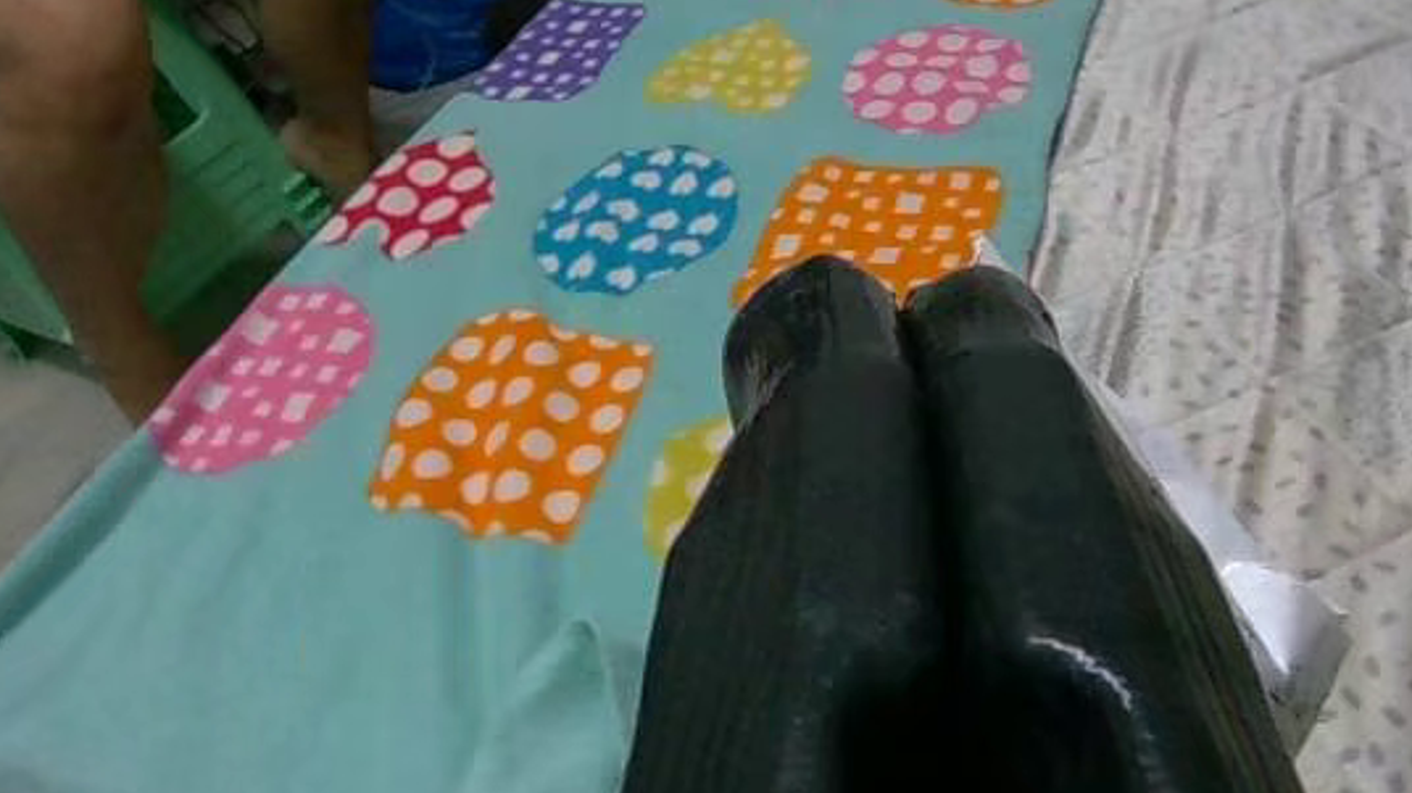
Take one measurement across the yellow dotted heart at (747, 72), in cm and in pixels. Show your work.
Real size ≈ 11.2 cm
Edges: (663, 102), (805, 52)
Size in the image = √((805 − 663)² + (102 − 52)²) = 151 px
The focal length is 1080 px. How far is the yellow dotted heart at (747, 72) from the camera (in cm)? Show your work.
Depth = focal length × real size / size in the image = 1080 × 11.2 / 151 = 80.1 cm
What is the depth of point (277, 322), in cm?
66.3
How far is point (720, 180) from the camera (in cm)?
70.4
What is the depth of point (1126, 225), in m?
0.624
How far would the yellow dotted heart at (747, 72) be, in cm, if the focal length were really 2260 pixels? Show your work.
Depth = focal length × real size / size in the image = 2260 × 11.2 / 151 = 167.6 cm
